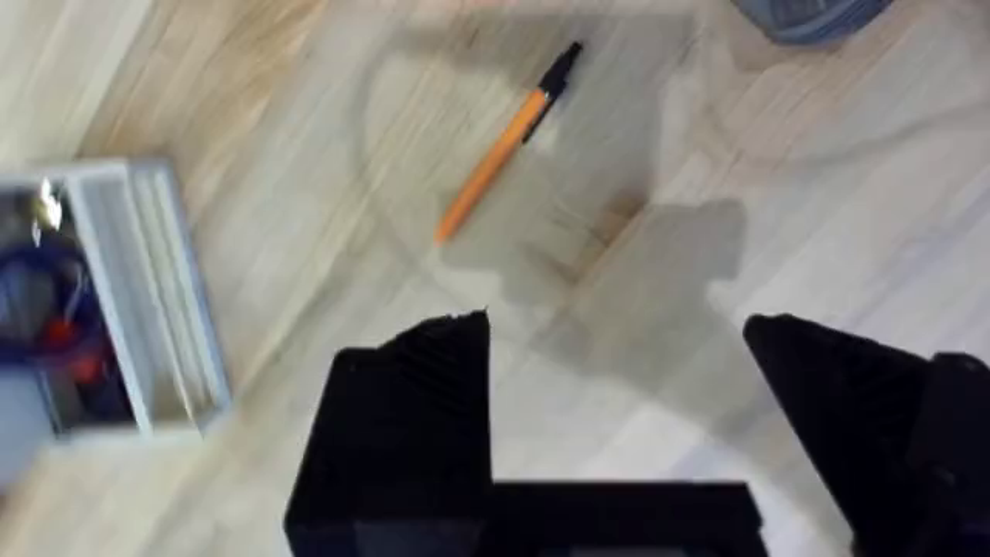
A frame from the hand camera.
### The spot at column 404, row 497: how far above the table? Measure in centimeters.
It's 28.7 cm up.

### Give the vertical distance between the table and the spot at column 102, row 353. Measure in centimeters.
Its height is 3.3 cm.

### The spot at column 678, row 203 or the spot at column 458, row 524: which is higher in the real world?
It's the spot at column 458, row 524.

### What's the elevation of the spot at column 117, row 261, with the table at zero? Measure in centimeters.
It's 3.5 cm up.

